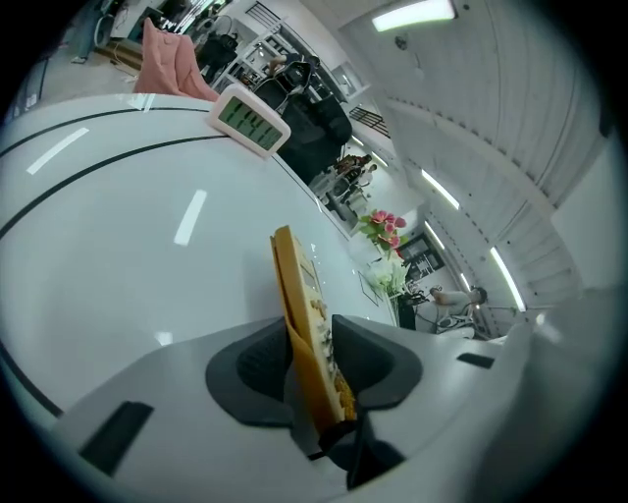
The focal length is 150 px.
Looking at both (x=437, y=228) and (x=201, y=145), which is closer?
(x=201, y=145)

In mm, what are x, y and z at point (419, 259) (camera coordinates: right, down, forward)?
(3675, 430, 4401)

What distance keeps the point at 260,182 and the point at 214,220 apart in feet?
0.399

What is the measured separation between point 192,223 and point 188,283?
4.9cm

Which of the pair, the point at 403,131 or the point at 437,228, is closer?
the point at 403,131

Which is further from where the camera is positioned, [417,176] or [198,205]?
[417,176]

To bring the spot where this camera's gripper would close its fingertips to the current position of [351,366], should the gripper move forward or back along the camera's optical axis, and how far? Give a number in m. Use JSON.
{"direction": "back", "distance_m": 0.030}

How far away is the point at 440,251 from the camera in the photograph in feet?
13.330

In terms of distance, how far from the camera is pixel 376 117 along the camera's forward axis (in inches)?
156.62

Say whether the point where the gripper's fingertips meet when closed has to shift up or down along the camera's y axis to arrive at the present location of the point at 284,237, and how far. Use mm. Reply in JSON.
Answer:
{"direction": "up", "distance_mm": 61}

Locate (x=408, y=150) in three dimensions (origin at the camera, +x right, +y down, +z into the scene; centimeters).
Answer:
(259.3, -258.9, 313.4)

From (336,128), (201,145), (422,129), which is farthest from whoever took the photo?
(422,129)

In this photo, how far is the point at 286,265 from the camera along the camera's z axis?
0.346 feet

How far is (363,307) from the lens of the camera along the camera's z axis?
0.925ft

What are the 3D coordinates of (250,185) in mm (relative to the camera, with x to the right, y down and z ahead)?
(-84, -86, 187)

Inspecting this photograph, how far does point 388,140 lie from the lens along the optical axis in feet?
12.573

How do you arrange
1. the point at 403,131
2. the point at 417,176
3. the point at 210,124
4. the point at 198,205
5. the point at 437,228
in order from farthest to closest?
1. the point at 437,228
2. the point at 417,176
3. the point at 403,131
4. the point at 210,124
5. the point at 198,205

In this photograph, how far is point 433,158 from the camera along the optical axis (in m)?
2.462

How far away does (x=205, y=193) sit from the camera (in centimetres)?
11.9

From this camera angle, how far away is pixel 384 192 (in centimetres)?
443.2

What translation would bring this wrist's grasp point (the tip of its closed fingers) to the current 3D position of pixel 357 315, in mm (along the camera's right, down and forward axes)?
(73, 68, 132)

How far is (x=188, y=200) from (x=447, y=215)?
16.370 feet

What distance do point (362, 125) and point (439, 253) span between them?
523.1cm

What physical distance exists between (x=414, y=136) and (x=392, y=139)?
2.333 feet

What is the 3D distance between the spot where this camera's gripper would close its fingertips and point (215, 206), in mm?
135

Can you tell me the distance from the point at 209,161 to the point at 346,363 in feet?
0.782

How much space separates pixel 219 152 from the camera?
0.161 metres
